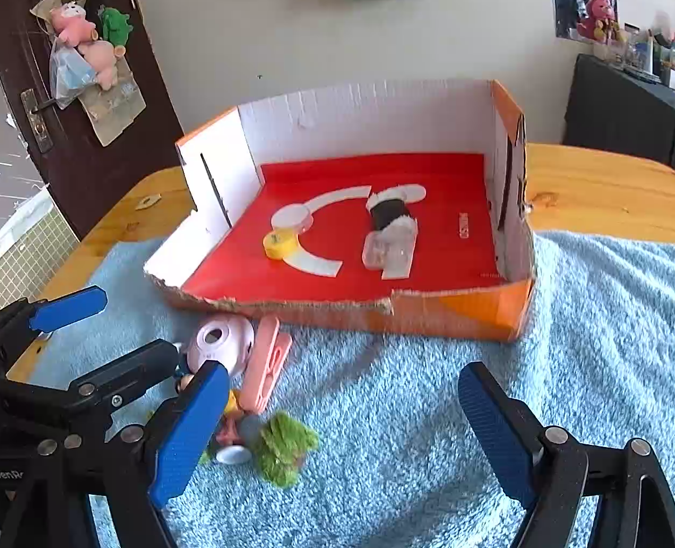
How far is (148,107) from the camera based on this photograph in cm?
128.8

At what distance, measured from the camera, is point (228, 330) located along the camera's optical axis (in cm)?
21.0

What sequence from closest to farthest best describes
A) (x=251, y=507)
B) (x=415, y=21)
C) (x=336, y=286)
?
(x=251, y=507) → (x=336, y=286) → (x=415, y=21)

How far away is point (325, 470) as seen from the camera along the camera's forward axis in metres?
0.153

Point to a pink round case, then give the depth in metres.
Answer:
[220, 341], 0.204 metres

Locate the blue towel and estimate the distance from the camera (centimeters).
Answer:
(613, 363), 14.4 centimeters

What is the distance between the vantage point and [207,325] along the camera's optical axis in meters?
0.216

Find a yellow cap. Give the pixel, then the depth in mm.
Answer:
(278, 245), 275 mm

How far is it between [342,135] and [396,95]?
0.073m

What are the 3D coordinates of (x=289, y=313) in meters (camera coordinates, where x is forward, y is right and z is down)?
(0.196, -0.029, 0.023)

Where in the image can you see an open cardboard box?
(452,318)

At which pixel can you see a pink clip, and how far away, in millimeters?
(267, 366), 188 millimeters

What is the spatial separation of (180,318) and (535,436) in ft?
0.870

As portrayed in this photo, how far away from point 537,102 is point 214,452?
143.6cm

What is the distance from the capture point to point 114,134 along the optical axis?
1117 mm

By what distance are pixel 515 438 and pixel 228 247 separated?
29.3 centimetres

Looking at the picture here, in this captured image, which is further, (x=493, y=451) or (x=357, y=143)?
(x=357, y=143)

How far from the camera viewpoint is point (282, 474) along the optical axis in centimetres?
14.2

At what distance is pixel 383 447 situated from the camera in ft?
0.515

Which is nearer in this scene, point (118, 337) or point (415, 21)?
point (118, 337)

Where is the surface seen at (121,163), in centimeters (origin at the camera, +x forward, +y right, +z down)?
(119.9, -96.4, -49.8)

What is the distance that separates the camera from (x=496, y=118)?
0.832 ft

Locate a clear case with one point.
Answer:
(390, 233)
